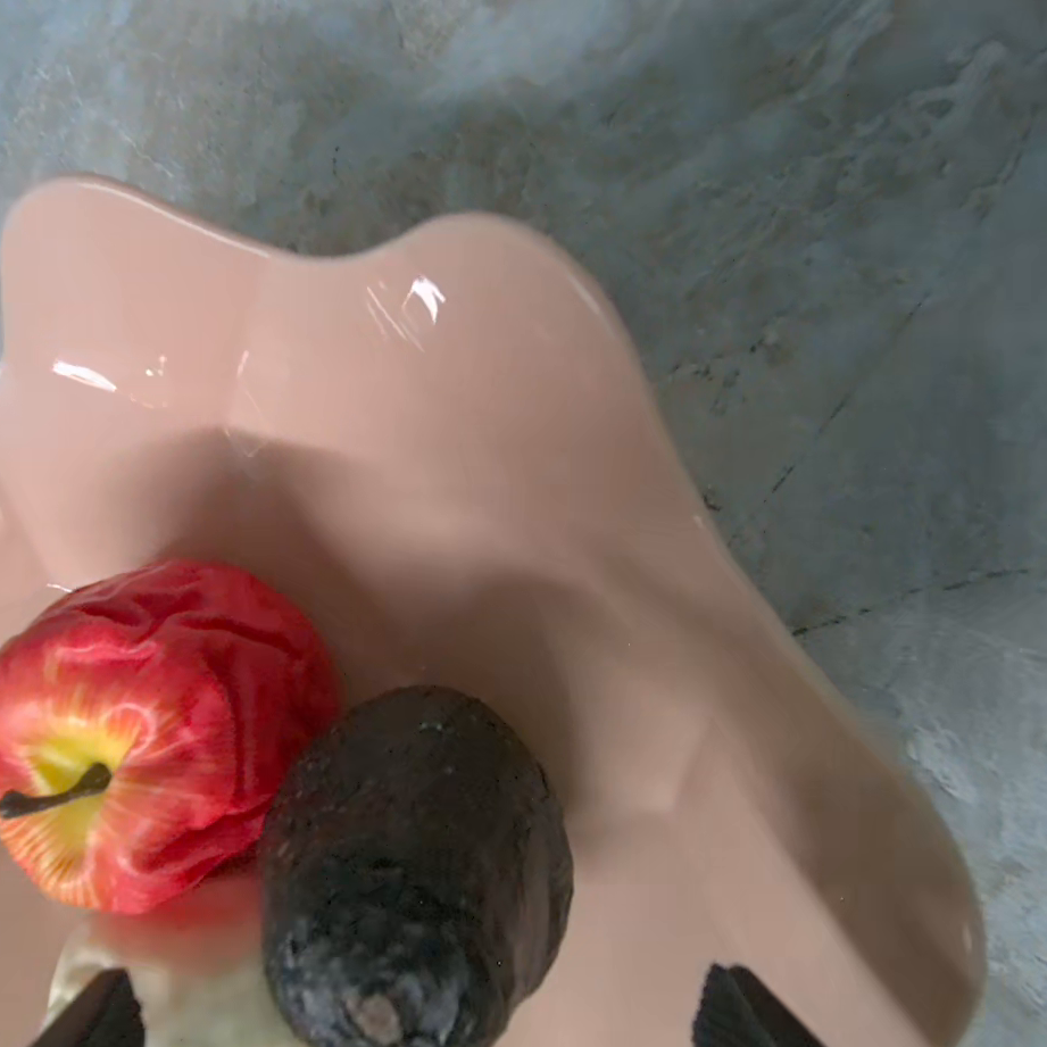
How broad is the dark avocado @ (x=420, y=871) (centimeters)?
about 5.7 centimeters
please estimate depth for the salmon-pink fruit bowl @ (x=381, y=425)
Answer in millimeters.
about 156 millimeters
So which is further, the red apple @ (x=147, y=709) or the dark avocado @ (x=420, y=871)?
the red apple
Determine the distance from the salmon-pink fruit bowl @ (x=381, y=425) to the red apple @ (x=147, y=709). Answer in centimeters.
about 6.8 centimeters
